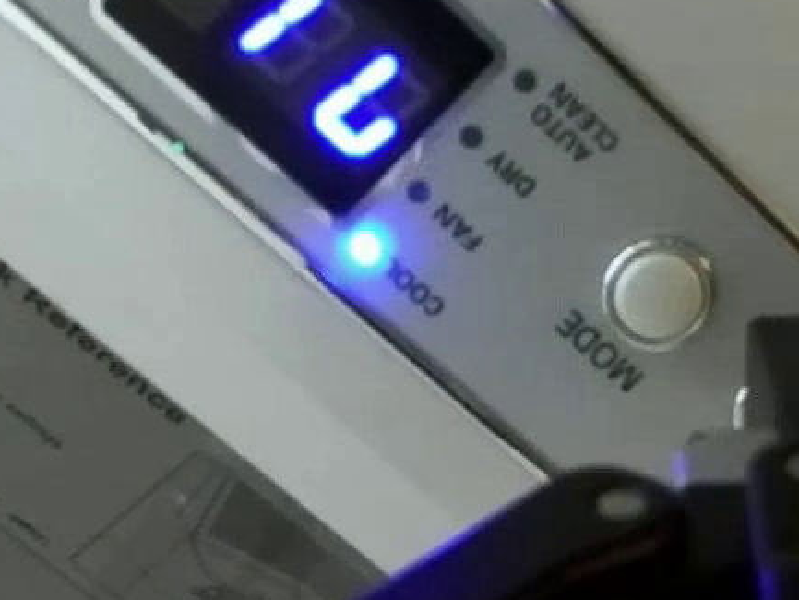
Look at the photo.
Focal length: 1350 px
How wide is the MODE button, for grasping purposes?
1.5 cm.
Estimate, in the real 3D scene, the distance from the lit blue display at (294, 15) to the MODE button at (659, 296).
5.9 cm.
